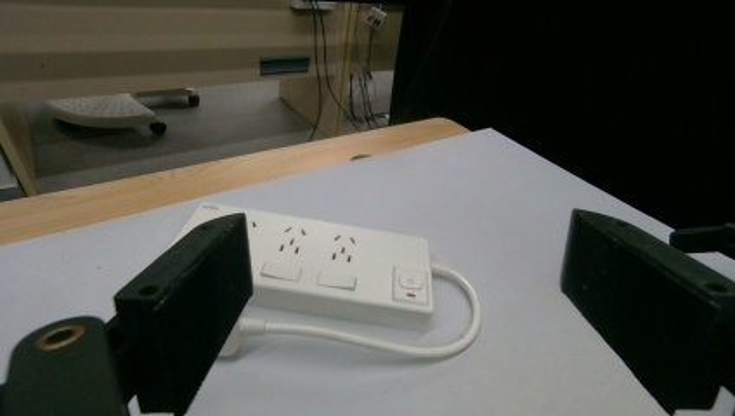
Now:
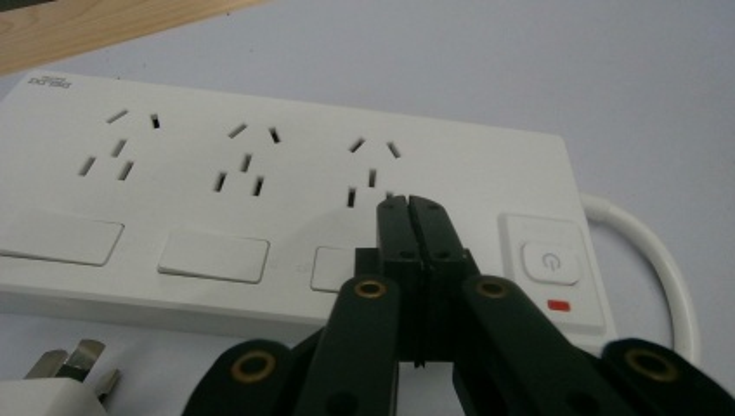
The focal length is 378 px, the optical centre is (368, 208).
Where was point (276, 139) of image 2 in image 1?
[304, 234]
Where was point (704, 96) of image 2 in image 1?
[516, 227]
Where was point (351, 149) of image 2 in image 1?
[334, 239]
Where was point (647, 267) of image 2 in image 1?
[467, 297]
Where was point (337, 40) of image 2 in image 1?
[330, 194]
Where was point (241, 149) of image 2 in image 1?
[290, 237]
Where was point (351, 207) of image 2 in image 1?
[333, 260]
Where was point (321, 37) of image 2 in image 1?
[322, 192]
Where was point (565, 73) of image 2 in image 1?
[445, 213]
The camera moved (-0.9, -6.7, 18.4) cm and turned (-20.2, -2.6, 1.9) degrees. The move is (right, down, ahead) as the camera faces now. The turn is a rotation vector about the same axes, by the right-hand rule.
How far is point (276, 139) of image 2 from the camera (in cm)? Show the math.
In image 1: (304, 234)
Lens distortion: small
Corrected for the turn = (304, 234) rotated by (20.2, 2.6, -1.9) degrees = (318, 100)
Parallax in x = 318 - 276 = 42 px
Pixels from centre = 318 - 368 = -50 px
Depth = (focal length * move right - pixels from centre * move ahead) / parallax = (378 * (-0.9) - (-50) * 18.4) / 42 = (-340.2 - (-920)) / 42 = 579.8 / 42 = 13.8 cm
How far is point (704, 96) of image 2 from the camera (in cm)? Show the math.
In image 1: (516, 227)
Lens distortion: small
Corrected for the turn = (516, 227) rotated by (20.2, 2.6, -1.9) degrees = (542, 83)
Parallax in x = 542 - 704 = -162 px
Pixels from centre = 542 - 368 = 174 px
Depth = (focal length * move right - pixels from centre * move ahead) / parallax = (378 * (-0.9) - 174 * 18.4) / (-162) = (-340.2 - 3201.6) / (-162) = -3541.8 / (-162) = 21.9 cm
